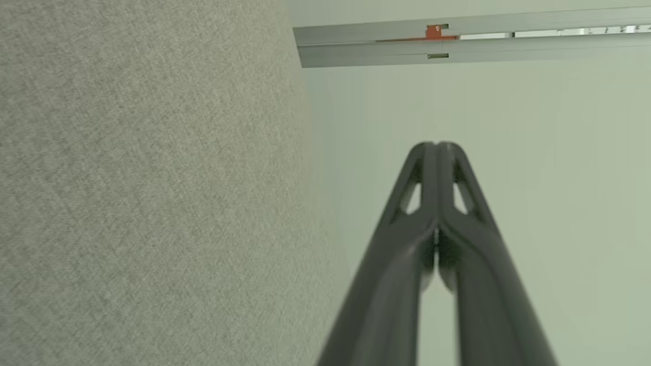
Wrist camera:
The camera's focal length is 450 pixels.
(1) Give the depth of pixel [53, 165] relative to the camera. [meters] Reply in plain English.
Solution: Seen from the camera, pixel [53, 165] lies at a depth of 0.184 meters.
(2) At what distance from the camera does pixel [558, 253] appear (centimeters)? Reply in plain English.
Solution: In this image, the depth of pixel [558, 253] is roughly 85.0 centimeters.
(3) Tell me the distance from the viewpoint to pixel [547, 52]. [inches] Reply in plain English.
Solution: Pixel [547, 52] is at a depth of 24.9 inches.
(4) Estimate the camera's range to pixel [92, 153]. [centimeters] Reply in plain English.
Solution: The estimated depth of pixel [92, 153] from the camera is 19.8 centimeters.
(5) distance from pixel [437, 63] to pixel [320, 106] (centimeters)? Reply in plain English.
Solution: distance from pixel [437, 63] to pixel [320, 106] is roughly 22.2 centimeters
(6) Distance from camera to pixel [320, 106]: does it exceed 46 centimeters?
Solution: yes
